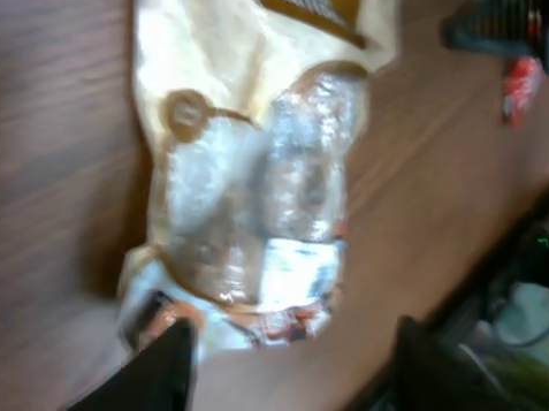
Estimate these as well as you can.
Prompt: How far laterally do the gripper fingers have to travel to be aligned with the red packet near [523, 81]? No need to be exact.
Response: 9 in right

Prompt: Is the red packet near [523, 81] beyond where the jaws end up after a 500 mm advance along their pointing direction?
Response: No

